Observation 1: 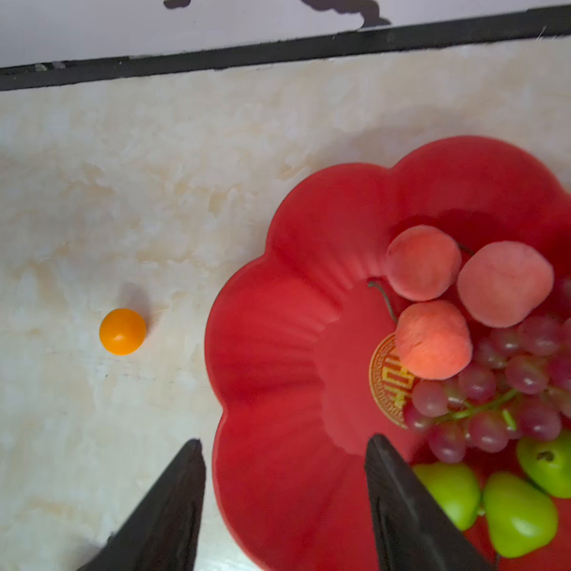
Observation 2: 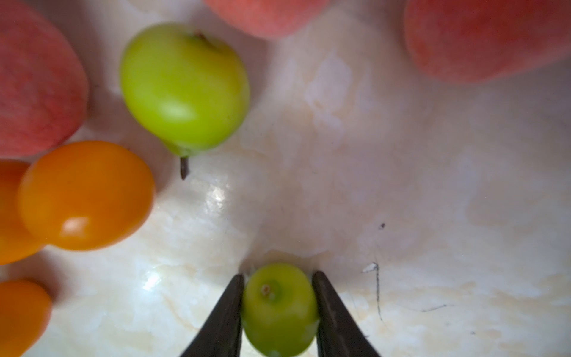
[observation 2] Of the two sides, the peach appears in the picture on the left.
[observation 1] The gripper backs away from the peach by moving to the left.
